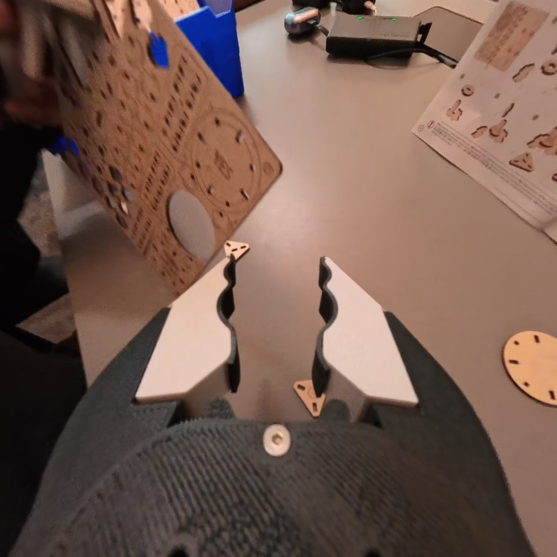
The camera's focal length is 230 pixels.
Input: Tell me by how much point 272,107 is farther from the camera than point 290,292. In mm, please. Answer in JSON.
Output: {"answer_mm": 117}
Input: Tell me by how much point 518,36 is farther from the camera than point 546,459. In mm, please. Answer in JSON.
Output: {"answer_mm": 44}
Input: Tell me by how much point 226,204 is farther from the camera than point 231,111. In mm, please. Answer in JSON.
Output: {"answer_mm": 28}
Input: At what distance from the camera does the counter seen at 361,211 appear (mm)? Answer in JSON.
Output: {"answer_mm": 258}
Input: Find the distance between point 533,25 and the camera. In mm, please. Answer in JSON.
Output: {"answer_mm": 196}
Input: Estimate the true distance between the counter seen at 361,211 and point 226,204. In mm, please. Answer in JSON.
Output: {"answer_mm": 174}
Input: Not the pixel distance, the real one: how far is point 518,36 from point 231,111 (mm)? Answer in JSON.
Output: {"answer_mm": 283}
